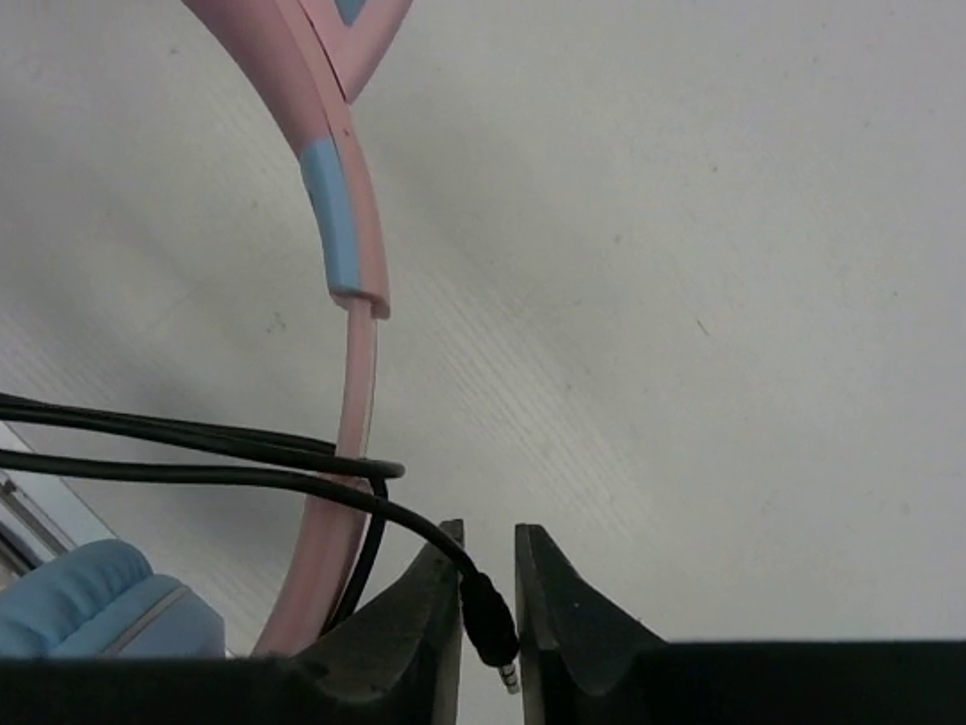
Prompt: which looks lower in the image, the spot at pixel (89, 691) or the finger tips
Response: the spot at pixel (89, 691)

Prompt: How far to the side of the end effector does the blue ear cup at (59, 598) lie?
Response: 6.4cm to the left

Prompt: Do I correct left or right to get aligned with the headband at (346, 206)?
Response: left

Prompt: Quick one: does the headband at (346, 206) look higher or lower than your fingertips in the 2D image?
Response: higher

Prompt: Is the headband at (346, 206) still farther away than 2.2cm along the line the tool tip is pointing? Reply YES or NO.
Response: NO

